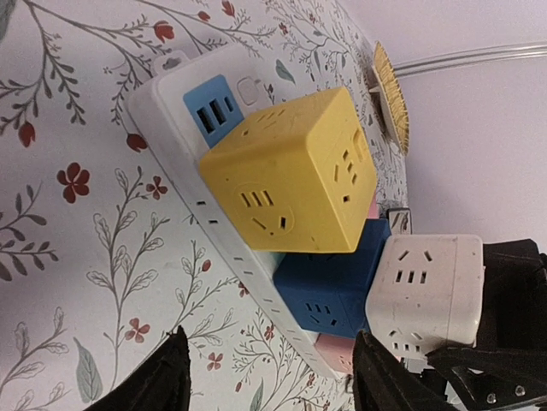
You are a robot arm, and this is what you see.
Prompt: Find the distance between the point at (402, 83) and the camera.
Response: 724 millimeters.

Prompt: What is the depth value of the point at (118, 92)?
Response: 127 millimeters.

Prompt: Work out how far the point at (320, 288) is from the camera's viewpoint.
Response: 149 millimeters.

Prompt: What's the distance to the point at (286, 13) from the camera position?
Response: 264 millimeters.

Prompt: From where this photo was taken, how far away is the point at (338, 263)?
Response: 155 millimeters.

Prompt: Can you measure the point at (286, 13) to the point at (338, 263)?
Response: 258 millimeters.

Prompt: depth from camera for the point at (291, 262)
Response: 170 millimeters.

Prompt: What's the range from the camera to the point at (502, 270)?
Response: 148 millimeters.

